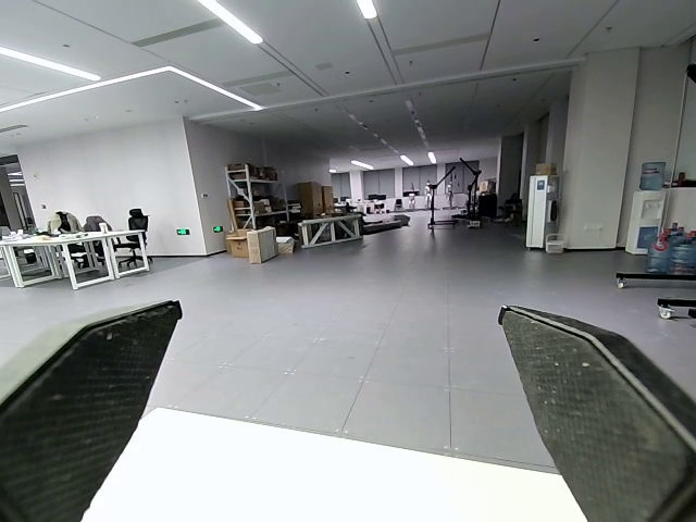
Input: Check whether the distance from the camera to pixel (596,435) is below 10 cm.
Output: Yes.
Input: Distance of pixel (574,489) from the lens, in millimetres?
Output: 68 mm.
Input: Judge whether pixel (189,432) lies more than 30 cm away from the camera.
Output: Yes.
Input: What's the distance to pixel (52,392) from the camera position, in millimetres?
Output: 54 mm.
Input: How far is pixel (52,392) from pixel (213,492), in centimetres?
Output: 43.4 cm.
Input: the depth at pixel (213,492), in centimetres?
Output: 40.1 cm.
